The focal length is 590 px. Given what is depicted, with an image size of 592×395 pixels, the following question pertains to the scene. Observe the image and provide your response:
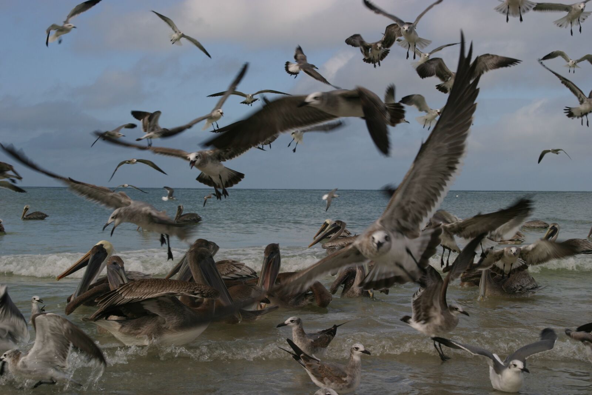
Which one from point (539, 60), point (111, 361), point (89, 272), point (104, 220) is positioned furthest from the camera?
point (104, 220)

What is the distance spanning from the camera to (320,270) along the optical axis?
4.97 meters

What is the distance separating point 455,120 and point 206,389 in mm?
2836

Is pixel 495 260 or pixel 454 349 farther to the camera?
pixel 495 260

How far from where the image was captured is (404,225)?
4809 millimetres

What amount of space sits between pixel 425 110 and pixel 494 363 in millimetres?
10819

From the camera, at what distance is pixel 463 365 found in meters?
5.32

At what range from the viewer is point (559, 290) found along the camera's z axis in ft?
30.3

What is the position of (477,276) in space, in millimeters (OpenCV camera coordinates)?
(2759, 1201, 8945)

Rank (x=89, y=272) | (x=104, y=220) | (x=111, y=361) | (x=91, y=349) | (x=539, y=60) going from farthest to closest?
(x=104, y=220), (x=539, y=60), (x=89, y=272), (x=111, y=361), (x=91, y=349)

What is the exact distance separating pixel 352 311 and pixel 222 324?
1671 mm

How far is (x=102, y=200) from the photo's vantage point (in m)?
7.59

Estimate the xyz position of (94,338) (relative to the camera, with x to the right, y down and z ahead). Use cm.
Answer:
(-205, 143, 600)

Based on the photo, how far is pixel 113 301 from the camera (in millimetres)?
5117

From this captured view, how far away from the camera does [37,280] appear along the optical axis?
962 centimetres

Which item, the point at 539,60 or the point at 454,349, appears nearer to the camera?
the point at 454,349

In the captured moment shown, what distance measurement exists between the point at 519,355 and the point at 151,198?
2499 inches

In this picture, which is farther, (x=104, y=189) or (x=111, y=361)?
(x=104, y=189)

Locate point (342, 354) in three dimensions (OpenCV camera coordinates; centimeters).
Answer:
(45, 151, 568)

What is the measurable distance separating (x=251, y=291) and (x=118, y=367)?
7.34 feet

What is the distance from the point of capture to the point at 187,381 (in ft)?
15.9

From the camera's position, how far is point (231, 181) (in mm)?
8477

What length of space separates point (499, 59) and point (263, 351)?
1086 cm
